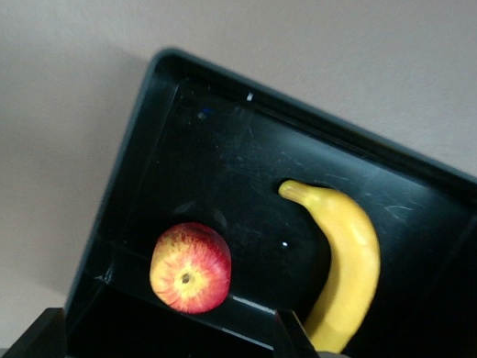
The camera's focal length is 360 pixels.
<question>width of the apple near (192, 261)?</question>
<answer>6.5 centimeters</answer>
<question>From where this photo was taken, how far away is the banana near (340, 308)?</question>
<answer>31.6 centimeters</answer>
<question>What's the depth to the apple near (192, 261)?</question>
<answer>28.3 centimeters</answer>
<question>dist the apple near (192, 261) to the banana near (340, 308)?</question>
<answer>14.6 centimeters</answer>
